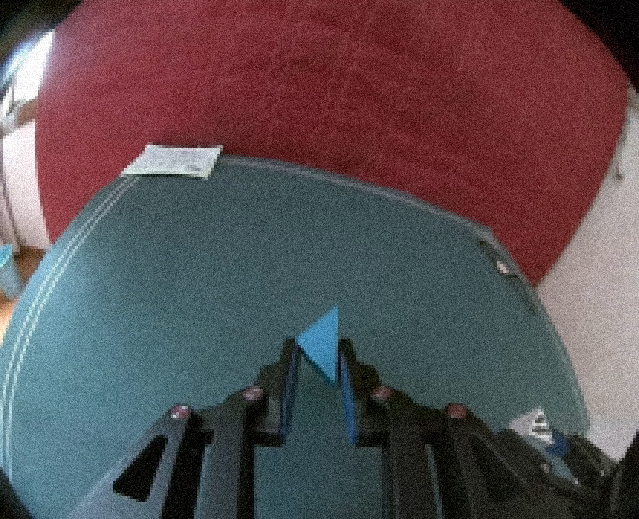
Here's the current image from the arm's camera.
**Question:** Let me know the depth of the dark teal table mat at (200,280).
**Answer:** Approximately 7.0 inches

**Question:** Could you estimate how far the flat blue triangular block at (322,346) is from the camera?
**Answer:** Approximately 4.2 inches

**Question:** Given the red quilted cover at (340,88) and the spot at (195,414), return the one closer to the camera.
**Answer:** The spot at (195,414)

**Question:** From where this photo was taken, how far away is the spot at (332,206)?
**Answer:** Approximately 12.3 inches

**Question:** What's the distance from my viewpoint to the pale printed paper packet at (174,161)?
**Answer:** Approximately 11.2 inches

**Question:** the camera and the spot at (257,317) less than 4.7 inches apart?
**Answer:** No

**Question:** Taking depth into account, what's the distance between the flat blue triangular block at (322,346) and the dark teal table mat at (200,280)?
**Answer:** Approximately 4.8 inches

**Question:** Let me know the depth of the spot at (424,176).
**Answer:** Approximately 16.5 inches

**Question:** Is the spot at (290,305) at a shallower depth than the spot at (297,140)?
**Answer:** Yes

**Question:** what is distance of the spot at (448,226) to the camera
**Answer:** Approximately 15.8 inches

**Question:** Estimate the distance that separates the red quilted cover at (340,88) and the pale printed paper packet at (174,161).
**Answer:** Approximately 10.8 inches

